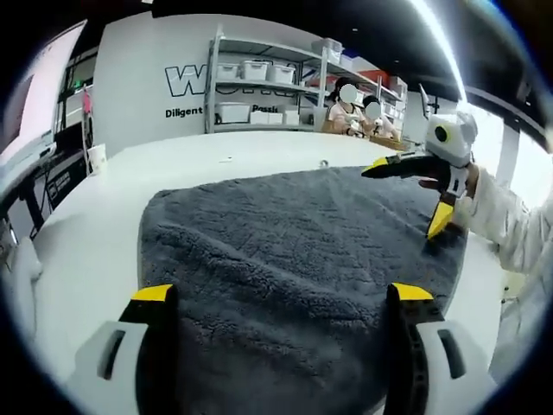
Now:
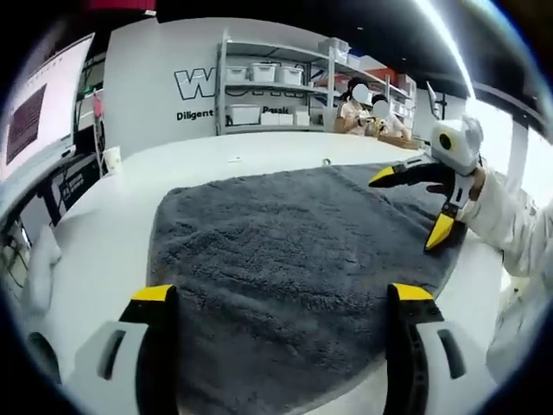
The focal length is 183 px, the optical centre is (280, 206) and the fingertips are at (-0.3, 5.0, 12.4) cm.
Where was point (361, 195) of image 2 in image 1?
[363, 200]
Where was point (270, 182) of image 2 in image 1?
[268, 185]
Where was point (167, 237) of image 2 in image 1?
[155, 247]
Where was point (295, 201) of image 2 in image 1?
[294, 206]
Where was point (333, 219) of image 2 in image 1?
[337, 227]
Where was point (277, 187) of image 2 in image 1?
[275, 190]
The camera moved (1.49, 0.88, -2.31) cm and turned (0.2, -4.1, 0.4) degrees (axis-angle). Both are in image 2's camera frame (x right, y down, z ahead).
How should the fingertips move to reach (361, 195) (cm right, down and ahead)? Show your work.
In image 1: (363, 200)
Lens distortion: small
With the camera's turn undone = (363, 200) rotated by (-0.2, 4.1, -0.4) degrees = (379, 200)
Disparity in x = 379 - 361 = 18 px
Pixels from centre = 379 - 280 = 99 px
Depth = (focal length * move right - pixels from centre * move ahead) / disparity = (183 * 1.49 - 99 * (-2.31)) / 18 = (272.67 - (-228.69)) / 18 = 501.36 / 18 = 27.9 cm
Right of the camera: about 13.4 cm
Down from the camera: about -1.8 cm
From the fingertips = (right, down, depth) - fingertips = (13.4, -1.8, 27.9) - (-0.3, 5.0, 12.4) = (13.7, -6.8, 15.5) cm
Is that point where the fingertips would close? no
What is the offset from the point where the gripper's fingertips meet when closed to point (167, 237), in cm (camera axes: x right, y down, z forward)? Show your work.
In image 1: (155, 247)
Lens distortion: too large to triangulate
Depth: about 17.0 cm
Right of the camera: about -12.3 cm
Down from the camera: about 3.3 cm
From the fingertips = (right, down, depth) - fingertips = (-12.3, 3.3, 17.0) - (-0.3, 5.0, 12.4) = (-12.0, -1.7, 4.6) cm
Is that point where the fingertips would close? no
